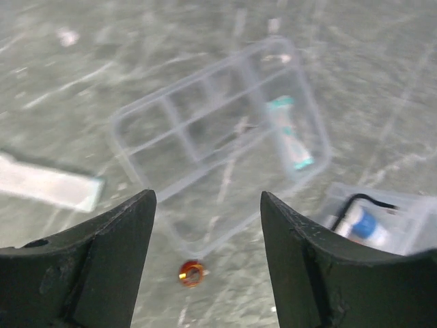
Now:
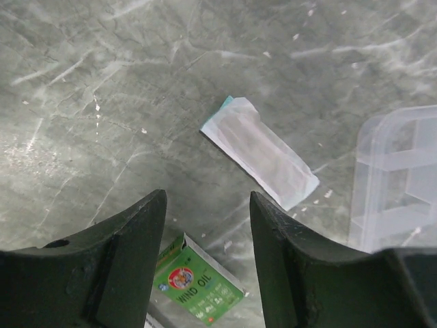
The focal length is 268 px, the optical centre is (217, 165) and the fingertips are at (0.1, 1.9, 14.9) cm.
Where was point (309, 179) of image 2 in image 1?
[89, 185]
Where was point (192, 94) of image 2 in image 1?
out of view
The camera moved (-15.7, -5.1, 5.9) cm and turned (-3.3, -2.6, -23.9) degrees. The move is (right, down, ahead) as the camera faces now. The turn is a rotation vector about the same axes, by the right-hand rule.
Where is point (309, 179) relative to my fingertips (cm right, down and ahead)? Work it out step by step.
Match in image 1: (89, 185)
Lens distortion: small
With the camera's turn undone = (89, 185) rotated by (3.3, 2.6, 23.9) degrees = (109, 120)
Parallax in x = 109 - 309 = -200 px
Pixels from centre = 109 - 217 = -108 px
Depth = (focal length · move right - pixels from centre · move ahead) / parallax = (268 · (-15.7) - (-108) · 5.9) / (-200) = (-4207.6 - (-637.2)) / (-200) = -3570.4 / (-200) = 17.9 cm
Right of the camera = (x - centre x) · depth / focal length = (309 - 217) · 17.9 / 268 = 6.1 cm
Down from the camera = (y - centre y) · depth / focal length = (179 - 165) · 17.9 / 268 = 0.9 cm
From the fingertips = (right, down, depth) - fingertips = (6.1, 0.9, 17.9) - (0.1, 1.9, 14.9) = (6.0, -1.0, 3.0) cm
Between the fingers? no
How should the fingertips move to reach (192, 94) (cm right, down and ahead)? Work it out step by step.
Match in image 1: out of view, so can't triangulate
Depth by eye ≈ 15.1 cm
Right of the camera = (x - centre x) · depth / focal length = (192 - 217) · 15.1 / 268 = -1.4 cm
Down from the camera = (y - centre y) · depth / focal length = (94 - 165) · 15.1 / 268 = -4.0 cm
From the fingertips = (right, down, depth) - fingertips = (-1.4, -4.0, 15.1) - (0.1, 1.9, 14.9) = (-1.5, -5.9, 0.2) cm
Between the fingers? no
